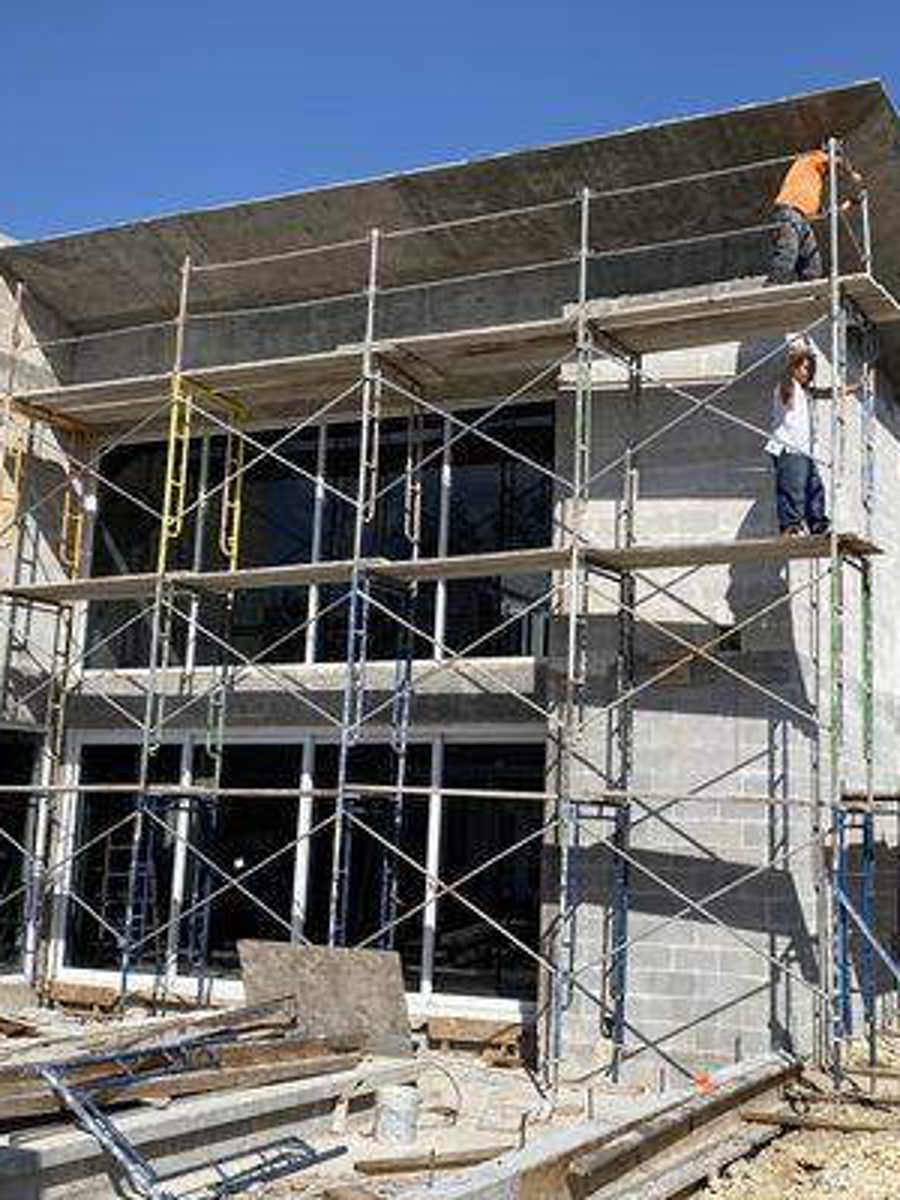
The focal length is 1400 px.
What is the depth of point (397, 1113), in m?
8.680
